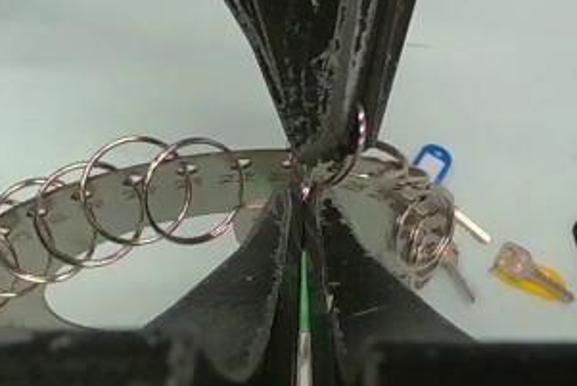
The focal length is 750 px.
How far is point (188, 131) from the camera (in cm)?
46.8
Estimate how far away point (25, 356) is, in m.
0.03
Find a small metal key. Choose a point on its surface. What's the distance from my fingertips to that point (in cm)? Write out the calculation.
Where the fingertips would meet: pixel (303, 202), depth ≈ 14.9 cm
Small metal key: pixel (516, 262), depth ≈ 47.1 cm
Forward = object depth - fingertip depth = 47.1 - 14.9 = 32.2 cm
Right of the fingertips ≈ 13.1 cm
Down from the fingertips ≈ 7.4 cm
Straight-line distance = √(forward² + right² + down²) = √(32.2² + 13.1² + 7.4²) = 35.5 cm
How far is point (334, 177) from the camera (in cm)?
15.7
